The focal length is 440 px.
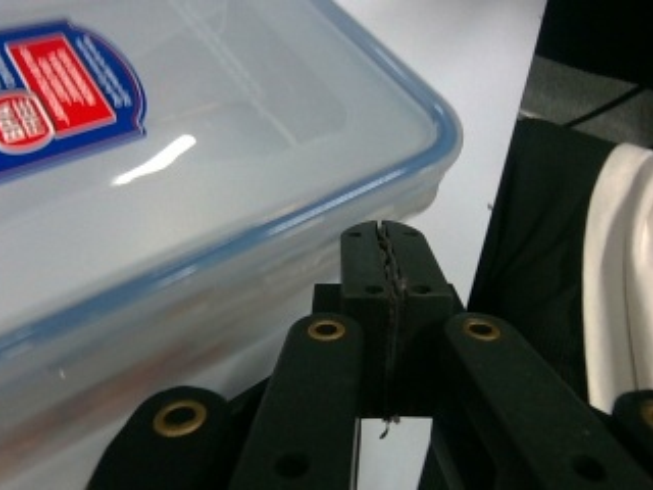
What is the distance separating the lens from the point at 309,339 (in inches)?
2.75

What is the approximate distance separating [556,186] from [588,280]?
0.08m

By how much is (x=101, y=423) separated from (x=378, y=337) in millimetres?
93

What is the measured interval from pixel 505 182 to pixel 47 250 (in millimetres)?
267

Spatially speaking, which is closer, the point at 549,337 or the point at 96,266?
the point at 96,266

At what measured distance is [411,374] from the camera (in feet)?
0.26

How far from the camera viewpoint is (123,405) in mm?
127

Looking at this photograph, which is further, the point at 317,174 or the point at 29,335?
the point at 317,174

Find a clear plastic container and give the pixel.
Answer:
(127, 205)

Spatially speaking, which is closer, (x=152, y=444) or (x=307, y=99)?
(x=152, y=444)

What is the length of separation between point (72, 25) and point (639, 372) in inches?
12.86

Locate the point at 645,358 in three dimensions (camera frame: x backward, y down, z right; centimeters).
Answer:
(-20.4, 5.4, 15.1)

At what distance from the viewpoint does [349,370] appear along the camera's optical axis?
0.206ft

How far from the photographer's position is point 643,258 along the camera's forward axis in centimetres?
22.7

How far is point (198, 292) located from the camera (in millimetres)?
152

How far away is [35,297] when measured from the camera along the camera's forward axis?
14.8cm

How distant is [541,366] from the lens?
2.46 inches

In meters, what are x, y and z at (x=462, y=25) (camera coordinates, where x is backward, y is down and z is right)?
(-0.288, -0.144, 0.089)
